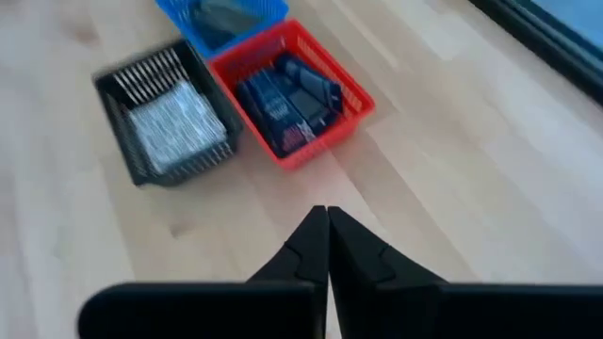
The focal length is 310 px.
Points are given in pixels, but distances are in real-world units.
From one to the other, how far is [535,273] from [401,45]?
294 millimetres

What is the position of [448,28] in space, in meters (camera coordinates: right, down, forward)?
(0.198, -0.186, 0.401)

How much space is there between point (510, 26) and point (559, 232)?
0.870ft

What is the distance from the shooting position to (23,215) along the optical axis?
32.6cm

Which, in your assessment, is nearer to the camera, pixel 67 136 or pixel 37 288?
pixel 37 288

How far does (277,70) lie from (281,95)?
0.200 feet

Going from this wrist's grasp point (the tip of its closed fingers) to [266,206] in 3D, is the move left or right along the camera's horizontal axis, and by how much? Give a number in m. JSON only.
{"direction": "left", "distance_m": 0.045}

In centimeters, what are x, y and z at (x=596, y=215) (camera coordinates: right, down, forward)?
(28.7, 4.5, 29.3)

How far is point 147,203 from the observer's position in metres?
0.323

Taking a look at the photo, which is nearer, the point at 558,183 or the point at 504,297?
the point at 504,297

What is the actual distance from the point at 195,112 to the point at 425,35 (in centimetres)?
30.9

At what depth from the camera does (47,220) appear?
1.054 ft

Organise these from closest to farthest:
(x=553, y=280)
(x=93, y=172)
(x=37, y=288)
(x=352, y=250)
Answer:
(x=352, y=250), (x=553, y=280), (x=37, y=288), (x=93, y=172)

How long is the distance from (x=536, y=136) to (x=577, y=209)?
8.4cm

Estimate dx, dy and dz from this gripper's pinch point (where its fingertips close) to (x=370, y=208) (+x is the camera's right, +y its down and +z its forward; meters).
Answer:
(0.061, 0.021, 0.199)

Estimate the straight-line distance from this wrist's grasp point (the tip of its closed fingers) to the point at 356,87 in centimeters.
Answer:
22.0

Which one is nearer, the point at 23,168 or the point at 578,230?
the point at 578,230

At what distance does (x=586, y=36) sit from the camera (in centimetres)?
37.2

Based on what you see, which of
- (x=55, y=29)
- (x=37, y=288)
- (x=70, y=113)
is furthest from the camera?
(x=55, y=29)

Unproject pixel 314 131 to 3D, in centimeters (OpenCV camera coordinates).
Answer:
(1.6, -4.1, 33.3)

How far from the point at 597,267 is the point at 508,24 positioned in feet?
0.981

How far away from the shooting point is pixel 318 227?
0.282ft

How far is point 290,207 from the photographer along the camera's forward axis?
31.3 centimetres

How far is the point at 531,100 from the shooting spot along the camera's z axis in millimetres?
349

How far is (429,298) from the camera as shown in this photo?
0.132 ft

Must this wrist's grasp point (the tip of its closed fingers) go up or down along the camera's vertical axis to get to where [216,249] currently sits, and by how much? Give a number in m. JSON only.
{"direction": "down", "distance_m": 0.060}

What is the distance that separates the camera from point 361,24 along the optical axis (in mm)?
414
